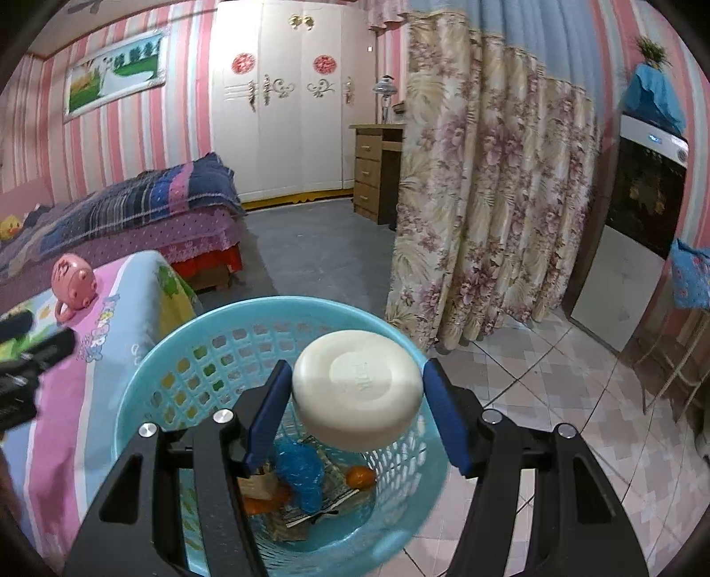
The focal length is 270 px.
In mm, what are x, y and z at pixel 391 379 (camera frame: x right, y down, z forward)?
(15, 37, 112)

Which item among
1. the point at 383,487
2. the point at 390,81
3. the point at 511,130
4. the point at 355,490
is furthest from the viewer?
the point at 390,81

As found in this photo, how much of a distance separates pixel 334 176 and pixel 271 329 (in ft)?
8.35

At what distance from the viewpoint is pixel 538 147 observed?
554mm

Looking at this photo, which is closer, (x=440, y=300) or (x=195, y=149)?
(x=440, y=300)

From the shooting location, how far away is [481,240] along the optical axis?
0.64 meters

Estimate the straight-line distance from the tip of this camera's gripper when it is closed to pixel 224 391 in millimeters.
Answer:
209

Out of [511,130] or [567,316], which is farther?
[567,316]

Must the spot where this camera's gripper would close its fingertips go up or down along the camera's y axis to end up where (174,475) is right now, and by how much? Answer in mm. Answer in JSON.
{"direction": "down", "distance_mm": 17}

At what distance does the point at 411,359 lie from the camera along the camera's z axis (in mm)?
123

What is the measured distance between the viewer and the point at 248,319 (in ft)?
0.86

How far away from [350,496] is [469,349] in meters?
0.75

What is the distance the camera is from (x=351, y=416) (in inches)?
3.83

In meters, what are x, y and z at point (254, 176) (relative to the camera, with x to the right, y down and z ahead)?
(-0.900, -1.027, 2.175)

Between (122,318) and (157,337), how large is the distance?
0.06 metres

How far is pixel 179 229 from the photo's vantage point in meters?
0.90

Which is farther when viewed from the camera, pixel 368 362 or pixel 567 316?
pixel 567 316

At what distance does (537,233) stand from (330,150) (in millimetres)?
2169

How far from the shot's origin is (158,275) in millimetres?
376

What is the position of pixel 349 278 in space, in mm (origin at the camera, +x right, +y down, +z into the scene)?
(-30, -60, 1319)

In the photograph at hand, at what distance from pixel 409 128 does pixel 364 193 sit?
1.60 meters

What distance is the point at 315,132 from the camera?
2.22 m

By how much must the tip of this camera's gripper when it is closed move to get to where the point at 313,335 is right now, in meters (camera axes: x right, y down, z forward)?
(-0.044, 0.008, 0.144)

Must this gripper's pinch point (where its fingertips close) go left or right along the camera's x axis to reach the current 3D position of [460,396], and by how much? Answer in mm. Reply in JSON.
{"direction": "right", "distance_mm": 35}

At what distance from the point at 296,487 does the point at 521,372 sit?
0.85 metres

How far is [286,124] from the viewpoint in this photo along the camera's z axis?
6.765 feet

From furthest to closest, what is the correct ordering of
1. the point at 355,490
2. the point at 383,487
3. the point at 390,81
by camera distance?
the point at 390,81 > the point at 355,490 > the point at 383,487
